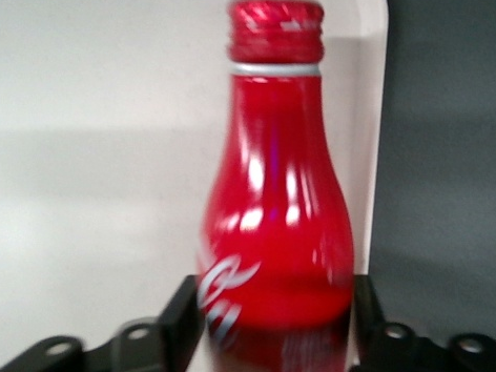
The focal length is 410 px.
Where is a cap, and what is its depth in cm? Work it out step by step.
Location: (275, 28)
Endpoints: (232, 29), (321, 31)
Size in the image = sqrt((321 - 232)^2 + (31 - 29)^2) = 89 px
True size: about 2.3 cm
Distance from the camera = focal length * true size / size in the image = 410 * 2.3 / 89 = 10.6 cm
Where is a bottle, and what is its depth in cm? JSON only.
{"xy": [275, 259], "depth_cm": 10.3}
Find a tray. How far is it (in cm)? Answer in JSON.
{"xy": [94, 65], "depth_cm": 17.0}
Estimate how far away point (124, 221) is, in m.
0.179
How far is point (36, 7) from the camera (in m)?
0.167
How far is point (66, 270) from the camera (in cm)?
18.3
